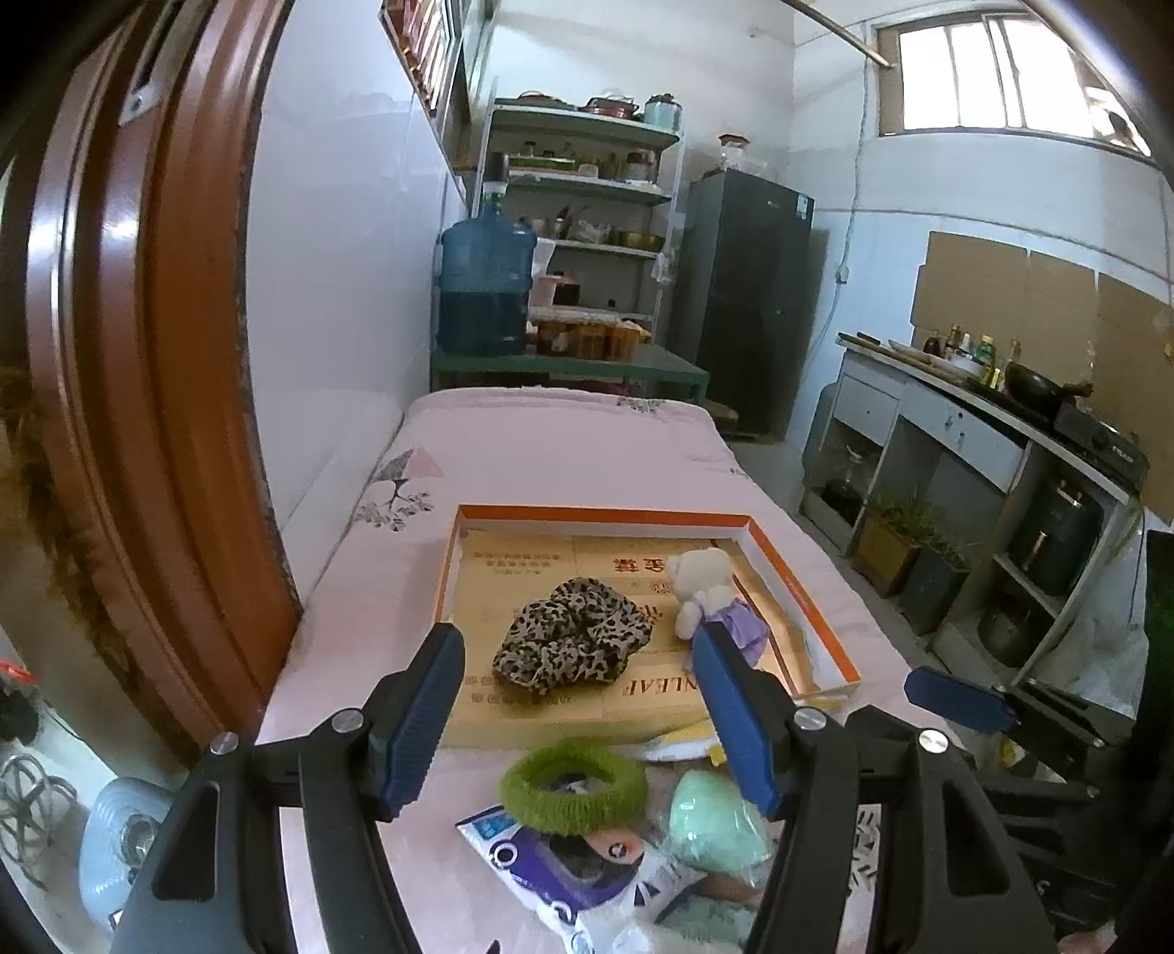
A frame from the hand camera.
Pulled directly away from the camera, would the leopard-print scrunchie lead the way ahead of the blue-and-white plastic packet at 566,874?
yes
Suppose a leash fixed at the camera lets a toy go as far as the leopard-print scrunchie at most. Could the toy get to the blue-and-white plastic packet at 566,874?
yes
